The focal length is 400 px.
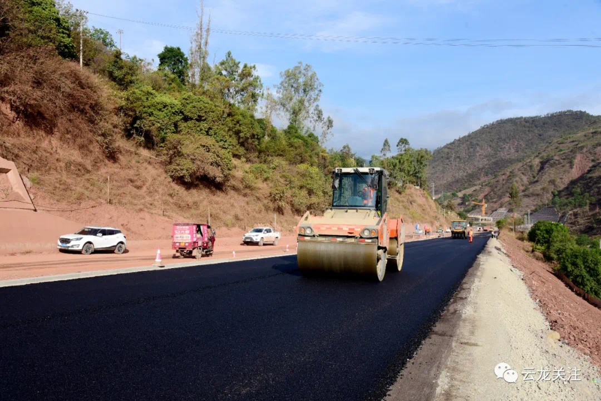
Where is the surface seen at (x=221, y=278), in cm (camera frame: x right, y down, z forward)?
(-242, 239, 1217)

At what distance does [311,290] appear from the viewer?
33.3ft

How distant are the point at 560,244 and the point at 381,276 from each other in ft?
124

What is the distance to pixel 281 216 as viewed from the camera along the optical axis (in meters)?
42.2

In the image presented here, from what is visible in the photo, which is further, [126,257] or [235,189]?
[235,189]

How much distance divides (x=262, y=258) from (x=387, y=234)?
8835mm

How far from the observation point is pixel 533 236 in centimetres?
5488

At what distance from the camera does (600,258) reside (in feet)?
97.2

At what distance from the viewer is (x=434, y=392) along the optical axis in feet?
14.5

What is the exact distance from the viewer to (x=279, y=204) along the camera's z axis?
4166cm

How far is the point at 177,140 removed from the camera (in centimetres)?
3444

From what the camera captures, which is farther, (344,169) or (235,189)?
(235,189)

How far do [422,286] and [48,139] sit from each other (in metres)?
27.7

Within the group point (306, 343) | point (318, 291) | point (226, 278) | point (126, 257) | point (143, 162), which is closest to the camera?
point (306, 343)

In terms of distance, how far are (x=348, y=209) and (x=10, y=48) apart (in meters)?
26.9

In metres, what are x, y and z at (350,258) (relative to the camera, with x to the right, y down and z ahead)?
(1.35, 1.55, 10.59)

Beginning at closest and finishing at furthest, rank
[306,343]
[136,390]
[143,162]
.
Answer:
[136,390] < [306,343] < [143,162]

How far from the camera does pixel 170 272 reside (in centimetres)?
1383

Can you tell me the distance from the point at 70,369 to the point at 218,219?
2947 centimetres

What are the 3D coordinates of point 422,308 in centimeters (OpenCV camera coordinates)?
(269, 238, 873)

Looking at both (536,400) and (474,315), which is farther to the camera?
(474,315)

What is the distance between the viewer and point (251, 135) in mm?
46469

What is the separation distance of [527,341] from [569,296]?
1661cm
